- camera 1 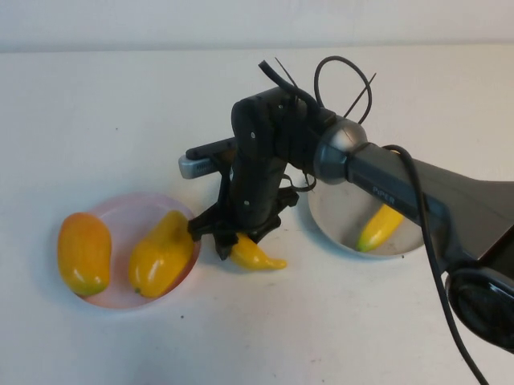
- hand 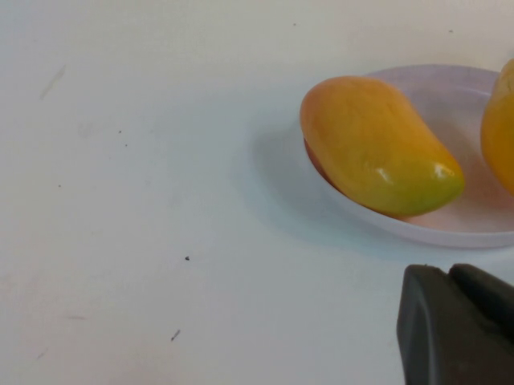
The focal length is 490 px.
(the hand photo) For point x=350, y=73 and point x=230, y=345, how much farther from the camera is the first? about 191 mm
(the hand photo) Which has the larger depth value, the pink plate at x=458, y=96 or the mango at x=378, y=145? the pink plate
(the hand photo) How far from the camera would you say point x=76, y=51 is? about 516 mm
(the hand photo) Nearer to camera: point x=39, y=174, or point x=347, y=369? point x=347, y=369
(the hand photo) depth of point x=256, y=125 about 389 mm
